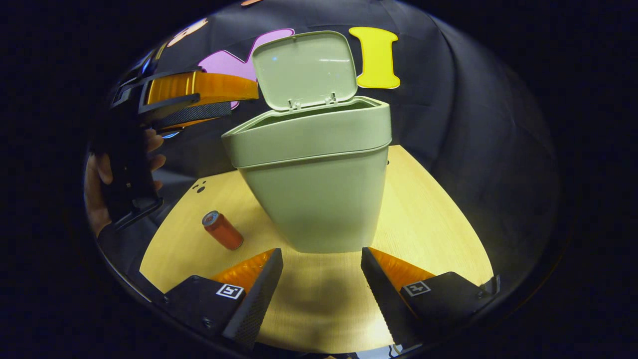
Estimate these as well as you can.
1. Find the distance between the spot at (349, 174) and the camera.
1: 11 centimetres
2: 17 centimetres
2
2. Find the distance between the spot at (367, 157) and the camera.
1: 8 centimetres
2: 15 centimetres
2
3. Find the distance between the spot at (436, 227) and the camera.
1: 14 centimetres
2: 28 centimetres
2
4. Find the distance between the spot at (210, 179) and the camera.
1: 73 centimetres
2: 146 centimetres
3: 37 centimetres
4: 19 centimetres
1
5. Find the distance between the spot at (300, 127) and the camera.
1: 14 centimetres
2: 23 centimetres
3: 39 centimetres
1
6. Find the distance between the spot at (359, 177) and the camera.
1: 17 centimetres
2: 25 centimetres
3: 12 centimetres
4: 36 centimetres
1
7. Camera distance of the spot at (379, 121)?
1: 6 centimetres
2: 13 centimetres
3: 3 centimetres
4: 1 centimetre
2
8. what is distance between the spot at (436, 227) and the spot at (359, 177)
1: 55 centimetres
2: 28 centimetres
3: 15 centimetres
2
